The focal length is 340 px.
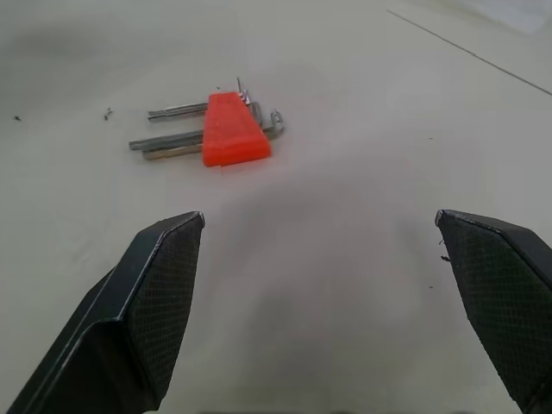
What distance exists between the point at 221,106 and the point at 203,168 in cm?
3.6

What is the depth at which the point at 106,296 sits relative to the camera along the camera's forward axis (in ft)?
0.201

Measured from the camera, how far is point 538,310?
63 millimetres

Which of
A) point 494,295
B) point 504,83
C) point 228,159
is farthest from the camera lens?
point 504,83

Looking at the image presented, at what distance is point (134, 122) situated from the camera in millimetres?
178

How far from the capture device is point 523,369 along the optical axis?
0.066 meters

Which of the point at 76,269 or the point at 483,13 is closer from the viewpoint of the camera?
the point at 76,269

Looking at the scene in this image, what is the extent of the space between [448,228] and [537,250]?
2.9 centimetres

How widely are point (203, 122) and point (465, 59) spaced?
0.570 feet

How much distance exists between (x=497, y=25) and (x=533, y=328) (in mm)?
266

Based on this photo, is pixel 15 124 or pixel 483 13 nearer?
pixel 15 124

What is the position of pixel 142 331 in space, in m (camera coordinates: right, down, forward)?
(-0.024, 0.023, 0.062)

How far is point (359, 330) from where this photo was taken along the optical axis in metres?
0.111

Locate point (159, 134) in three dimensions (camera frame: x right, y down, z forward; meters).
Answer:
(-0.057, -0.036, 0.172)

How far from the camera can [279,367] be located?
0.102 meters

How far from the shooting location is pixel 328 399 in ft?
0.320

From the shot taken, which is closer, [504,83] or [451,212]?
[451,212]

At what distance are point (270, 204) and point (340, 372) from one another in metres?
0.069

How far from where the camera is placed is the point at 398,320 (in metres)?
0.110

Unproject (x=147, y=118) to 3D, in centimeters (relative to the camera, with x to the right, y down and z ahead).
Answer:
(-6.6, -4.6, 17.9)

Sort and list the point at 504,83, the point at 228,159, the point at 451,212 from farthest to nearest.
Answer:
the point at 504,83 > the point at 228,159 > the point at 451,212

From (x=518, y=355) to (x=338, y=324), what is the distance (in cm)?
5.4

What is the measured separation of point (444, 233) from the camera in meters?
0.099
